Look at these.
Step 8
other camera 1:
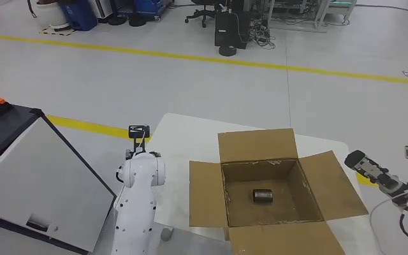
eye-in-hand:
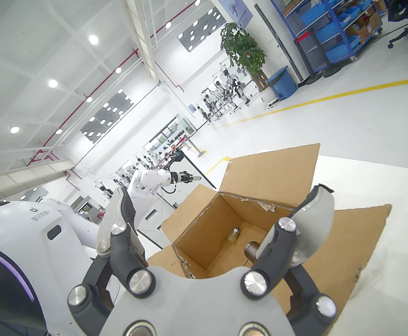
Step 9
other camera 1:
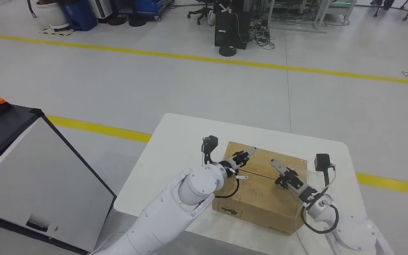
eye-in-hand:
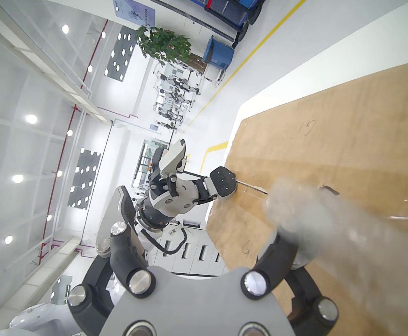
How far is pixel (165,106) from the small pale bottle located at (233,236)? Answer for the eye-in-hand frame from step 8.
Straight line: 6.01 m.

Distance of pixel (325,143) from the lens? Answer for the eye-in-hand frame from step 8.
Close to 1.53 m.

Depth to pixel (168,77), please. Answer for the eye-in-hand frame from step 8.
Maybe 5.67 m.

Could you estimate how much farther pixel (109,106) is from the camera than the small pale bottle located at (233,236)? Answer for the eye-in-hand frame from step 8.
Just about 5.05 m.

